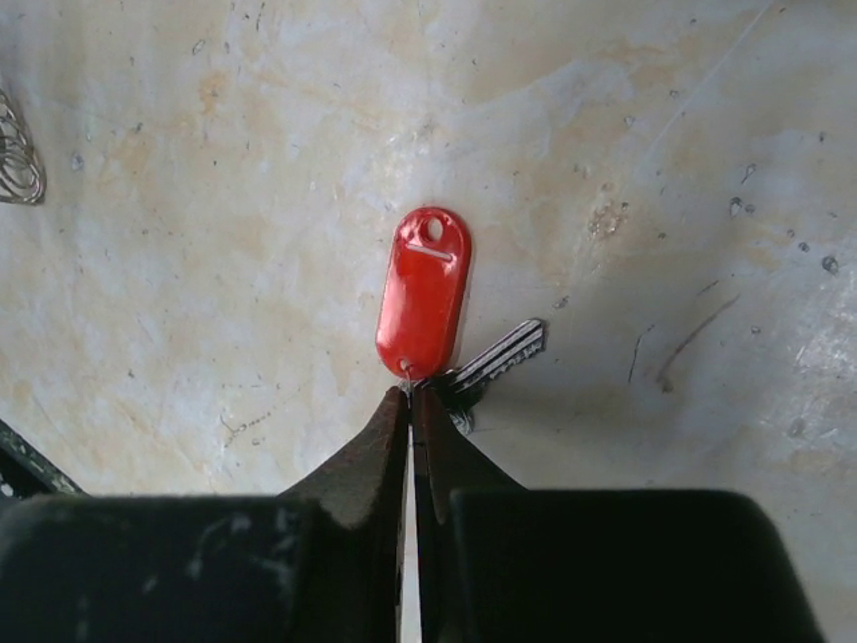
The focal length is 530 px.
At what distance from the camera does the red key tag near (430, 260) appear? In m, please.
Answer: It's roughly 0.141 meters from the lens.
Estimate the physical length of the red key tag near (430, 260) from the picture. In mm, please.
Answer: 48 millimeters.
